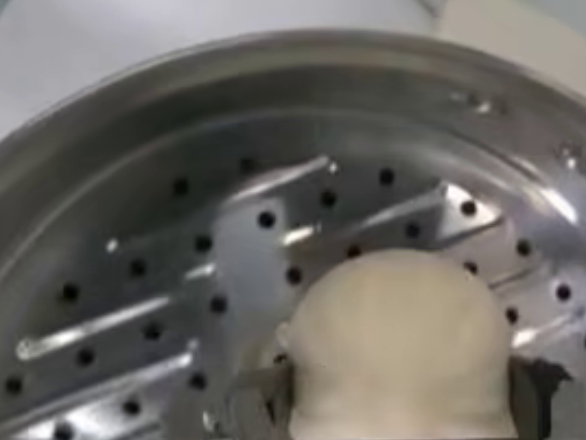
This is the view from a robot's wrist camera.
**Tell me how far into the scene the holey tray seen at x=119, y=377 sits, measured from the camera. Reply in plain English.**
Along the camera's viewing axis, the holey tray seen at x=119, y=377 is 265 millimetres out.

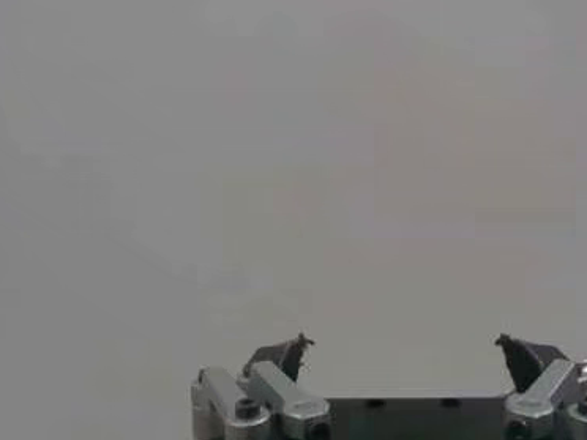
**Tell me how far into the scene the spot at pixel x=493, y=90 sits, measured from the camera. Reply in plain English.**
Along the camera's viewing axis, the spot at pixel x=493, y=90 is 674 millimetres out.

